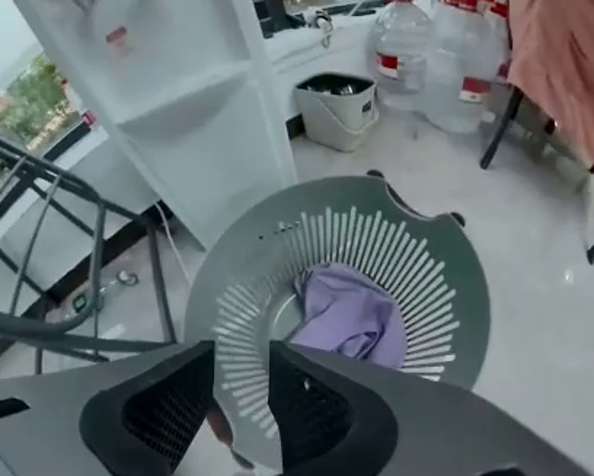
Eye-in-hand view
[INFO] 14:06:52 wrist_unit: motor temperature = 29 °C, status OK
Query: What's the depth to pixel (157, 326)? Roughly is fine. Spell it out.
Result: Fifty-two centimetres
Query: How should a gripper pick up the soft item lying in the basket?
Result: Pinch a raised fold of the fabric gently and lift it straight up, clear of the rim.
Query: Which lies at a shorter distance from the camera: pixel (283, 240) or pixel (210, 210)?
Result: Pixel (283, 240)
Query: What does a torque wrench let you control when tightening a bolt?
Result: How much turning force is applied
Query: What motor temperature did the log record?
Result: The log recorded a motor temperature of 29 °C.
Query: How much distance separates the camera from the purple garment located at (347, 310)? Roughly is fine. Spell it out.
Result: Forty-two centimetres
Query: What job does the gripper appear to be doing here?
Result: Handling laundry at a basket
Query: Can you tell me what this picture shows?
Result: A gripper hovers over a round slotted basket holding a purple cloth, with large clear water bottles, a small bin and a dark metal frame around it on a pale floor.
